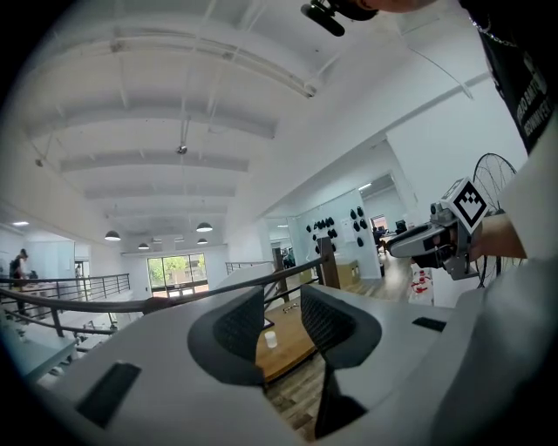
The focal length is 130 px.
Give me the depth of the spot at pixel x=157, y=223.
4.36 m

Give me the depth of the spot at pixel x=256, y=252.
4.03 m

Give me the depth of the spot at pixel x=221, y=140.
2.48 m

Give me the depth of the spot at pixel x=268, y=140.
2.71 m

